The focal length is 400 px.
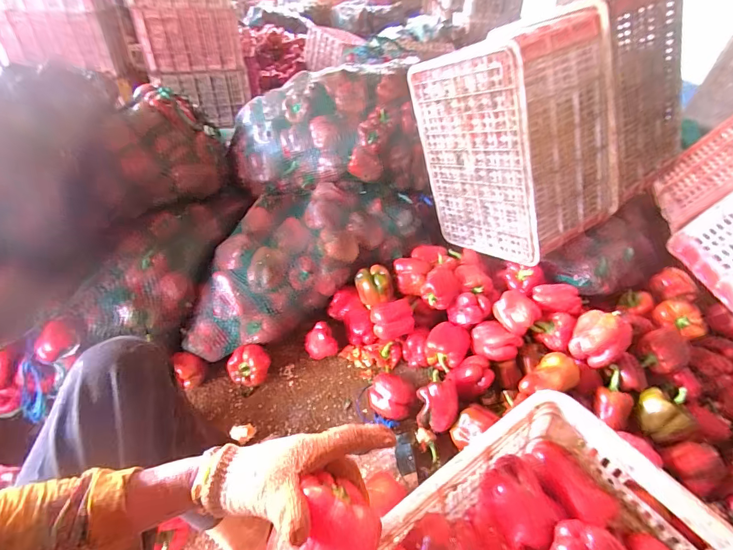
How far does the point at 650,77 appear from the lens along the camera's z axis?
971mm

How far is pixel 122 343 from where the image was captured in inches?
18.87

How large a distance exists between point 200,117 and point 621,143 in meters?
2.018

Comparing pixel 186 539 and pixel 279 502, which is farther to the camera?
pixel 186 539

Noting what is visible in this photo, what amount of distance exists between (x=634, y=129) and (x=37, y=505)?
127.1cm

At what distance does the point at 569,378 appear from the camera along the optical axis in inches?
33.51

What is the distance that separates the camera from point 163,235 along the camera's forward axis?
1.033m

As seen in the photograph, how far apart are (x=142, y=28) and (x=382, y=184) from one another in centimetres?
155.5

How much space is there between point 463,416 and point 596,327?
350mm

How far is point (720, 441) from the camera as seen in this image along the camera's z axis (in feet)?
2.675

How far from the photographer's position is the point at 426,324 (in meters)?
1.045

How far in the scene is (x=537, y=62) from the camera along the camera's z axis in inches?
31.99

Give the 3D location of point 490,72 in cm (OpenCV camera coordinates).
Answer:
(26.2, -42.7, 83.3)

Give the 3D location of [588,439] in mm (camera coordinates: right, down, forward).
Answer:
(293, 217, 523)

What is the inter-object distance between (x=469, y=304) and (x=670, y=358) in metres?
0.438

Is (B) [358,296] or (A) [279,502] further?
(B) [358,296]

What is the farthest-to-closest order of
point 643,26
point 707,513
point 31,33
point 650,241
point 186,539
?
point 31,33, point 650,241, point 643,26, point 186,539, point 707,513

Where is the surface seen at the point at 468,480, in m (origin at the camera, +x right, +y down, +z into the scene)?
(0.140, 0.282, 0.543)

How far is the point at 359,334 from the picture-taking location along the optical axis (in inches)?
40.20

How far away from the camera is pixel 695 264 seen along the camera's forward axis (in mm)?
936

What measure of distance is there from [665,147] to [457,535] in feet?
3.719

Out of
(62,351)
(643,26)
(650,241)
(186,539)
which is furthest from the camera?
(650,241)

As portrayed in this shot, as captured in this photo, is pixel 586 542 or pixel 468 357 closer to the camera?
pixel 586 542
